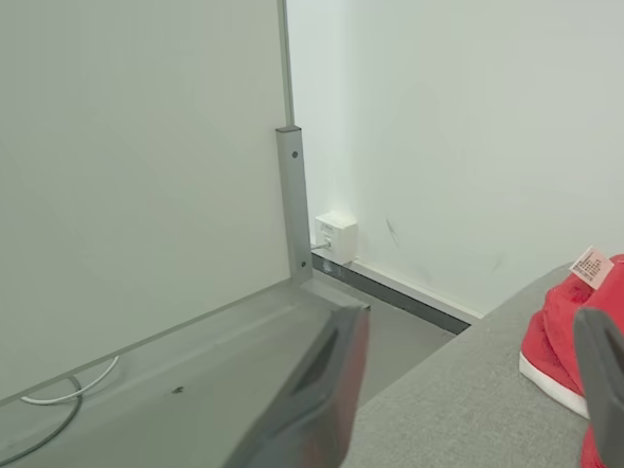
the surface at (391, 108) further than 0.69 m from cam Yes.
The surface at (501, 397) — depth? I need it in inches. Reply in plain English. The camera is separated from the surface at (501, 397) by 13.3 in.
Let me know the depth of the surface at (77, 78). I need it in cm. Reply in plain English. The z-distance from the camera to the surface at (77, 78) is 79.2 cm.
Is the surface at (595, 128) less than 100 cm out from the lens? Yes.
